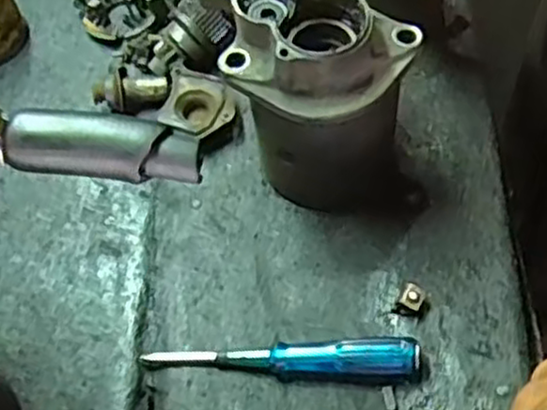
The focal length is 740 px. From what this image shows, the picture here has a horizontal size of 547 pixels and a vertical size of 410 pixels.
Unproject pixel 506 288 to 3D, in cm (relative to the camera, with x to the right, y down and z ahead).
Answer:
(17.6, 6.3, 54.1)

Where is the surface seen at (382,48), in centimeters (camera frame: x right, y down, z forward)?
(7.5, -10.7, 50.3)

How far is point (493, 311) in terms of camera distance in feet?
1.746

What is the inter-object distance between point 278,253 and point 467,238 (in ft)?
0.491

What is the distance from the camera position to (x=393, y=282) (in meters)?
0.561

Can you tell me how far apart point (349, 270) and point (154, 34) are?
11.22 inches

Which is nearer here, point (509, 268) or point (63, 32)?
point (509, 268)

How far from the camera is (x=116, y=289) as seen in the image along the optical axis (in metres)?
0.576

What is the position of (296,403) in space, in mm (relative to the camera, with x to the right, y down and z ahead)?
(17, 142, 521)

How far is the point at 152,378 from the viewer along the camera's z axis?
0.543 metres

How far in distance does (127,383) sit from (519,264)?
12.18 inches

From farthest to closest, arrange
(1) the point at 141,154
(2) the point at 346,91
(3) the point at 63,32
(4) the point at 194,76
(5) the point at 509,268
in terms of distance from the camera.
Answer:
1. (3) the point at 63,32
2. (4) the point at 194,76
3. (5) the point at 509,268
4. (2) the point at 346,91
5. (1) the point at 141,154

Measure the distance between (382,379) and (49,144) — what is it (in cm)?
28.9

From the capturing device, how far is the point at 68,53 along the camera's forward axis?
71.3 centimetres

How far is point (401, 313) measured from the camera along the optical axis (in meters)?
0.545

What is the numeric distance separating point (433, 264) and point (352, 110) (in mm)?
150

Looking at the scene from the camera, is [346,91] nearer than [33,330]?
Yes

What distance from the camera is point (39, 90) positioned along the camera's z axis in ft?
2.268

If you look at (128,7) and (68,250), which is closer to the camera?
(68,250)

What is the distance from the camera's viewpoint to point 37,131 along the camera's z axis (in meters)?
0.346

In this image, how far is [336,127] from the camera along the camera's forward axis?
499 mm

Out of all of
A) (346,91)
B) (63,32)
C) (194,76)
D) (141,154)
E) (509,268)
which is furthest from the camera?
(63,32)

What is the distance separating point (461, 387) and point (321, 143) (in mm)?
199
